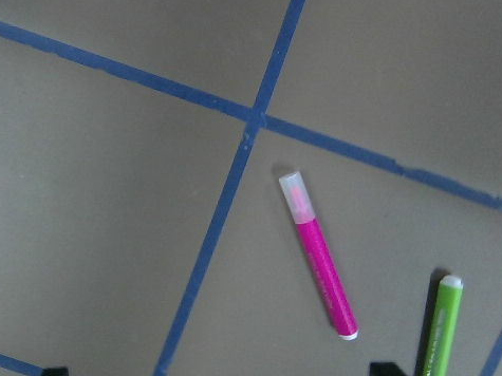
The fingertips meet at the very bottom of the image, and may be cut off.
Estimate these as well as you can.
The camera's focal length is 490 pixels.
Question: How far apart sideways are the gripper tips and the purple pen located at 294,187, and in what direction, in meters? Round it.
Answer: 0.07 m to the right

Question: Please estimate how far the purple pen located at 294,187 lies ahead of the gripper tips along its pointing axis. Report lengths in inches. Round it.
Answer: 8 in

